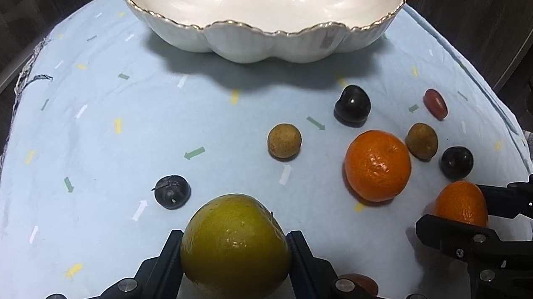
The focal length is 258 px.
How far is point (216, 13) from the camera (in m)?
0.251
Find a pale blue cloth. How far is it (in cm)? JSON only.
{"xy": [113, 179], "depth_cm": 16.7}
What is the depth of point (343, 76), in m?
0.202
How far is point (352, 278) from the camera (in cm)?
11.9
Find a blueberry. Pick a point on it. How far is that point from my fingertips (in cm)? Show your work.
Where the fingertips would meet: at (234, 238), depth ≈ 13.1 cm
Blueberry: at (172, 192), depth ≈ 15.1 cm
Forward = object depth − fingertip depth = 15.1 − 13.1 = 2.0 cm
Right of the fingertips ≈ -3.7 cm
Down from the fingertips ≈ -2.2 cm
Total distance = √(forward² + right² + down²) = √(2.0² + (-3.7)² + (-2.2)²) = 4.7 cm
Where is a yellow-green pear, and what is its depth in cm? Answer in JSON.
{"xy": [234, 255], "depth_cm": 8.9}
